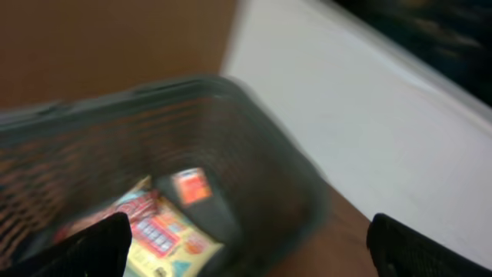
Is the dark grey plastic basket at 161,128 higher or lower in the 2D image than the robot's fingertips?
higher

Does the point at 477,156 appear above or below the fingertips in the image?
above

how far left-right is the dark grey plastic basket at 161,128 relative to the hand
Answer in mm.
left by 145 millimetres

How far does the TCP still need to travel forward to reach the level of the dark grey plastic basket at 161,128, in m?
0.312 metres

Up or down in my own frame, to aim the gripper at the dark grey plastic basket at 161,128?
down

